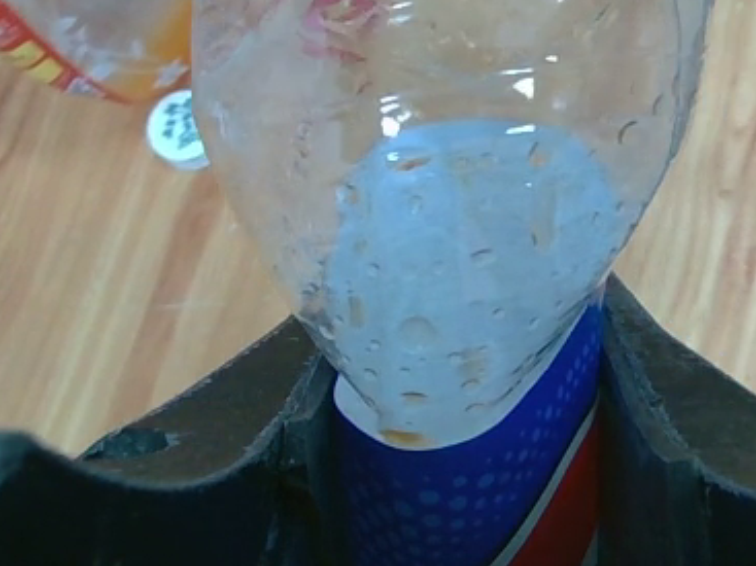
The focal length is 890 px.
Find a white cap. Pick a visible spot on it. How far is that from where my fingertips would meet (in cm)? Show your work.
Where the fingertips would meet: pixel (479, 271), depth: about 14.9 cm
White cap: pixel (172, 128), depth: about 34.4 cm
Forward = object depth - fingertip depth = 34.4 - 14.9 = 19.5 cm
Right of the fingertips: about -12.1 cm
Down from the fingertips: about -3.2 cm
Distance = sqrt(forward^2 + right^2 + down^2) = sqrt(19.5^2 + (-12.1)^2 + (-3.2)^2) = 23.2 cm
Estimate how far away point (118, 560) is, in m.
0.05
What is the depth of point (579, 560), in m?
0.10
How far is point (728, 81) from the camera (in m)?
0.34
